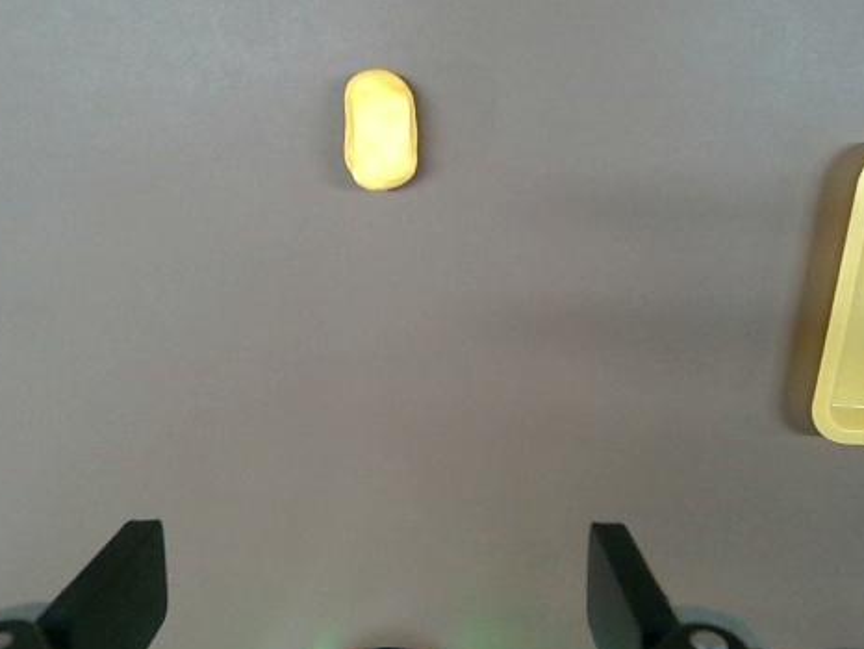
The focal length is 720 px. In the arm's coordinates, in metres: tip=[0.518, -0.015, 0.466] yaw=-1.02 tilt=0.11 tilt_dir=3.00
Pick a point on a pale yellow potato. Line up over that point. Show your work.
Pale yellow potato: at (377, 101)
Going straight down, the gripper lands at: (448, 279)
Offset right in the image ≈ -0.048 m
Offset up in the image ≈ 0.143 m
Image right, in the arm's axes = (cos(yaw), sin(yaw)) = (cos(-1.02), sin(-1.02)) = (0.523, -0.852)
Image up, in the arm's axes = (-sin(yaw), cos(yaw)) = (0.852, 0.523)
Move = offset right × image right + offset up × image up = -0.048 × (0.523, -0.852) + 0.143 × (0.852, 0.523) = (0.097, 0.116) m
Target = tip + move = (0.518, -0.015) + (0.097, 0.116) = (0.615, 0.101) m
Distance to move = √(0.097² + 0.116²) = 0.151 m
Lined up before moving (within 0.02 m)? 0.151 ≥ 0.02, so no
